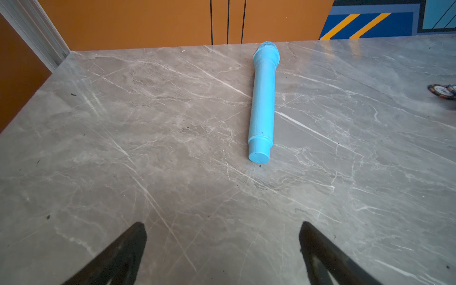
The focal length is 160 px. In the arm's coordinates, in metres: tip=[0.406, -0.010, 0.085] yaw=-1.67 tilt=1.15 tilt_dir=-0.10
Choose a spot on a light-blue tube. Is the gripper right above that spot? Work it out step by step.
Light-blue tube: pixel (266, 56)
Spot straight below the gripper: (220, 249)
Gap right in the image ≈ 0.080 m
Gap up in the image ≈ 0.257 m
Image right, in the arm's axes = (cos(yaw), sin(yaw)) = (cos(-1.67), sin(-1.67)) = (-0.099, -0.995)
Image up, in the arm's axes = (-sin(yaw), cos(yaw)) = (0.995, -0.099)
Move = gap right * image right + gap up * image up = 0.080 * (-0.099, -0.995) + 0.257 * (0.995, -0.099) = (0.248, -0.105) m
Target = tip + move = (0.406, -0.010) + (0.248, -0.105) = (0.654, -0.115) m
Distance to move = sqrt(0.248^2 + (-0.105)^2) = 0.269 m
Lined up (within 0.02 m)? 0.269 >= 0.02, so no
